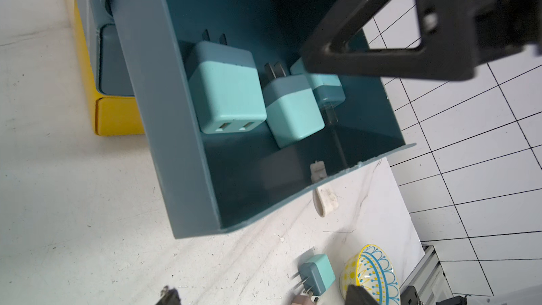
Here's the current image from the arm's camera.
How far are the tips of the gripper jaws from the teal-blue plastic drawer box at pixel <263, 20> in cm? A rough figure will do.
Roughly 20 cm

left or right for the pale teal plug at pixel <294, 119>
Right

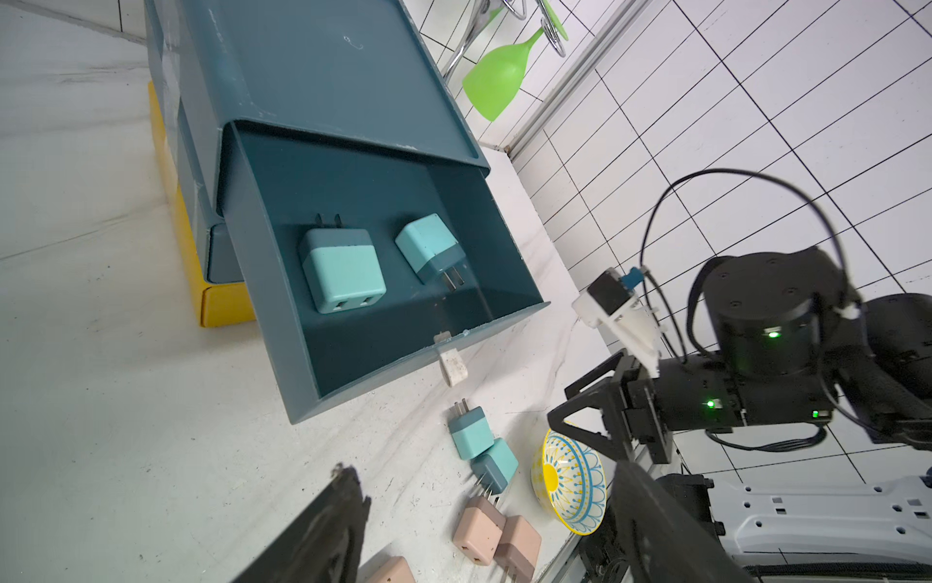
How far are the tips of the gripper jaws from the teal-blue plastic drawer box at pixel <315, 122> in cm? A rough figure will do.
Roughly 18 cm

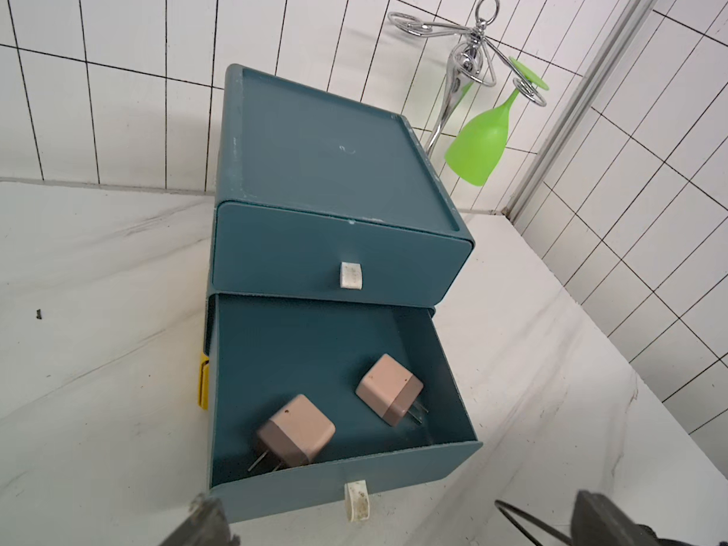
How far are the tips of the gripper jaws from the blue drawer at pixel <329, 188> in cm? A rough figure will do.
Roughly 23 cm

